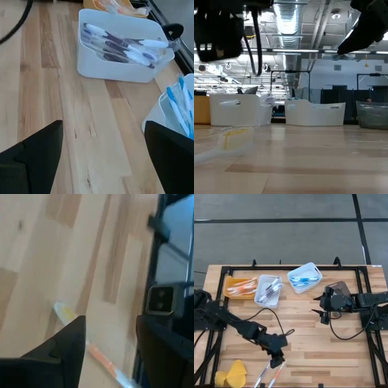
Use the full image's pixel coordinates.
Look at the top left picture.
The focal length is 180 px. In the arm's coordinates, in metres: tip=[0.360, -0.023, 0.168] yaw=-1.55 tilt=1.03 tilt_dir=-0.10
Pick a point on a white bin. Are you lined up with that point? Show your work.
White bin: at (123, 48)
Where the gripper would land if it went straight down: (70, 186)
Offset right in the image: about 0.088 m
Offset up in the image: about 0.259 m
Image right, in the arm's axes = (cos(yaw), sin(yaw)) = (cos(-1.55), sin(-1.55)) = (0.021, -1.000)
Image up, in the arm's axes = (-sin(yaw), cos(yaw)) = (1.000, 0.021)
Move = offset right * image right + offset up * image up = 0.088 * (0.021, -1.000) + 0.259 * (1.000, 0.021) = (0.261, -0.083) m
New position = tip + move = (0.360, -0.023) + (0.261, -0.083) = (0.621, -0.106) m
Distance to move = sqrt(0.261^2 + (-0.083)^2) = 0.274 m
Lined up (within 0.02 m)? 0.274 >= 0.02, so no
